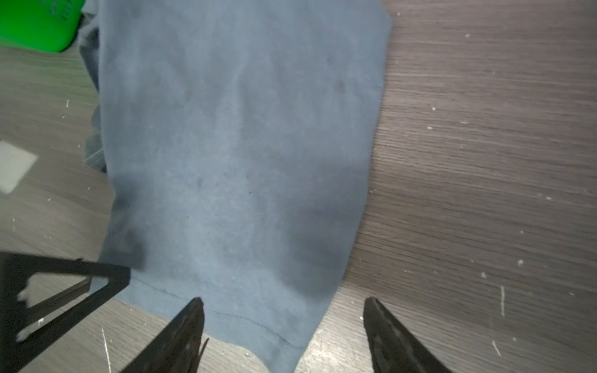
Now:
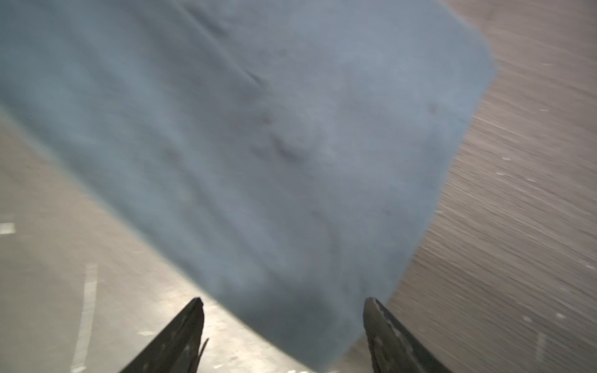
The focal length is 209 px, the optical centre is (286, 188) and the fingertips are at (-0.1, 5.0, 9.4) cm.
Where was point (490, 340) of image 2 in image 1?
[448, 307]
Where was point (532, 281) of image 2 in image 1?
[483, 234]
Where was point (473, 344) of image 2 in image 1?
[430, 315]
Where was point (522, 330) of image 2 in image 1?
[481, 289]
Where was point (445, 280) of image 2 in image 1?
[391, 258]
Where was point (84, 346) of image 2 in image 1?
out of view
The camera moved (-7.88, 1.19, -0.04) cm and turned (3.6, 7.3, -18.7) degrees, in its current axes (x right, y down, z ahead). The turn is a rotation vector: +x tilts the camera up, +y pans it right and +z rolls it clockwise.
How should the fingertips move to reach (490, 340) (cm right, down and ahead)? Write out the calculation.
Same point in image 1: (448, 307)
Lens distortion: small
Without the rotation = (448, 307) rotated by (-3.6, -7.3, 18.7) degrees = (370, 356)
Shift in x = 370 − 490 = -120 px
Pixels from centre = 370 − 286 = 84 px
Depth = (focal length × move right − pixels from centre × move ahead) ÷ shift = (209 × (-7.88) − 84 × (-0.04)) ÷ (-120) = (-1646.92 − (-3.36)) ÷ (-120) = -1643.56 ÷ (-120) = 13.7 cm
Right of the camera ≈ 13.5 cm
Down from the camera ≈ 9.3 cm
Offset = (right, down, depth) − fingertips = (13.5, 9.3, 13.7) − (-0.1, 5.0, 9.4) = (13.6, 4.3, 4.3) cm
Would closing now pinch that exact spot? no
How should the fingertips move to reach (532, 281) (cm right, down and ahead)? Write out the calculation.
Same point in image 1: (483, 234)
Lens distortion: small
Without the rotation = (483, 234) rotated by (-3.6, -7.3, 18.7) degrees = (418, 295)
Shift in x = 418 − 532 = -114 px
Pixels from centre = 418 − 286 = 132 px
Depth = (focal length × move right − pixels from centre × move ahead) ÷ shift = (209 × (-7.88) − 132 × (-0.04)) ÷ (-114) = (-1646.92 − (-5.28)) ÷ (-114) = -1641.64 ÷ (-114) = 14.4 cm
Right of the camera ≈ 17.1 cm
Down from the camera ≈ 6.0 cm
Offset = (right, down, depth) − fingertips = (17.1, 6.0, 14.4) − (-0.1, 5.0, 9.4) = (17.2, 1.0, 5.0) cm
Would closing now pinch that exact spot? no
